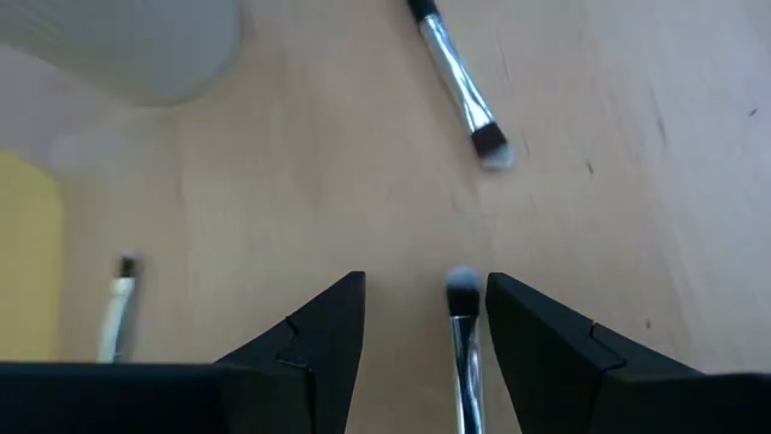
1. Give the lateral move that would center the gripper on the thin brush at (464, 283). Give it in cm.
Close to 1.1 centimeters to the right.
